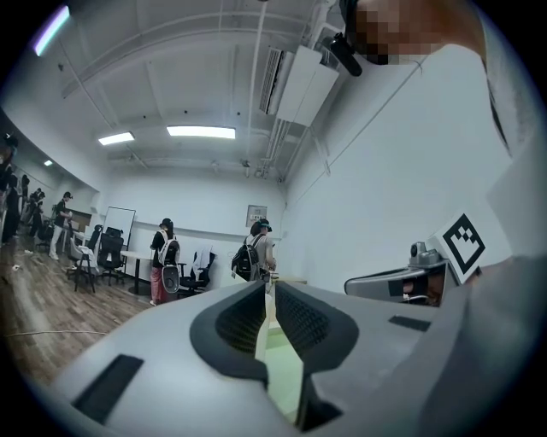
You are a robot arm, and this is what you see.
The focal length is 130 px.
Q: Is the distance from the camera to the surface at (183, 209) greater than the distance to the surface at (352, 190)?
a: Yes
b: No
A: a
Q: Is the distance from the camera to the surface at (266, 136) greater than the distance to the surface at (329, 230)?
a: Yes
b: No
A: a
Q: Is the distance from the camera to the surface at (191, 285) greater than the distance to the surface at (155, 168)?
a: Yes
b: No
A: b
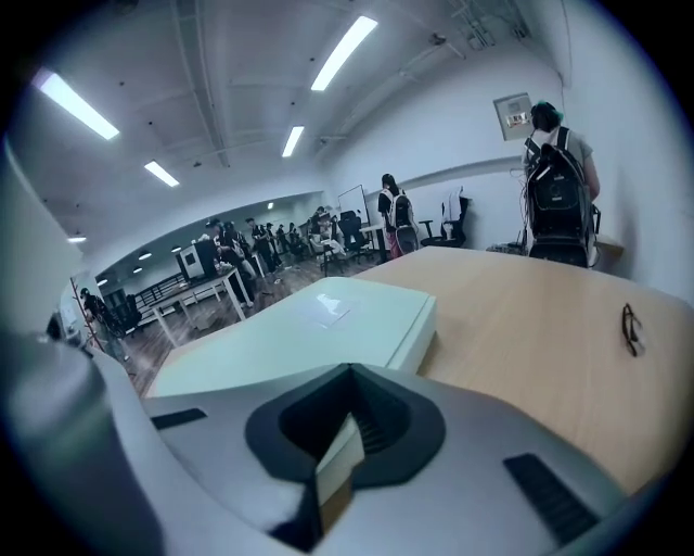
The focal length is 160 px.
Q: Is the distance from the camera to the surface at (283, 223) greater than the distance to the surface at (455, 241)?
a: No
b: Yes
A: b
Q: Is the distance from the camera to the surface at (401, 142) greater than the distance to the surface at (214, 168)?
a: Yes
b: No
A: b
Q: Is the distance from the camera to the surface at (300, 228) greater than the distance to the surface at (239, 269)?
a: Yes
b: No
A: a
